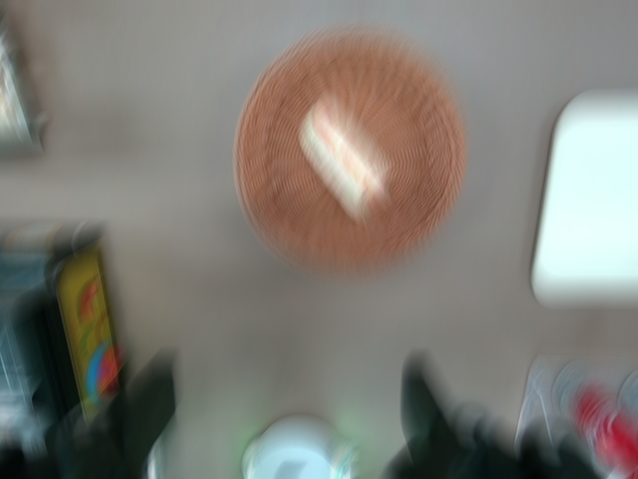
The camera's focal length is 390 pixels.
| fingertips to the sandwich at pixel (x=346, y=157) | 4 cm to the right / 10 cm up / 31 cm forward |
